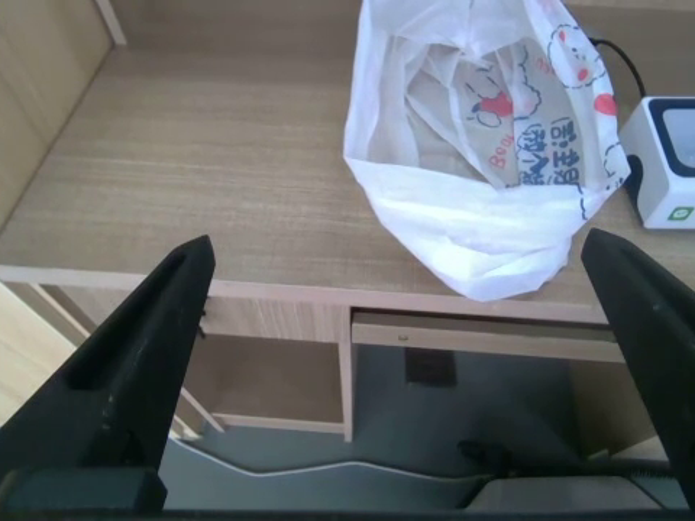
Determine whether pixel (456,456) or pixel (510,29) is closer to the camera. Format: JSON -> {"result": "pixel (510,29)"}
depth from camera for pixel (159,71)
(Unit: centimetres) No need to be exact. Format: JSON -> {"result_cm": 55}
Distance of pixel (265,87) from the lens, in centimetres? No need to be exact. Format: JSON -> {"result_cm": 54}
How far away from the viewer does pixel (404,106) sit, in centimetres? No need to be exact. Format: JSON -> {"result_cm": 51}
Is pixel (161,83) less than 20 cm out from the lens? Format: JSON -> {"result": false}
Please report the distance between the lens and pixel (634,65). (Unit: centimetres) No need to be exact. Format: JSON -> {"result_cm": 58}
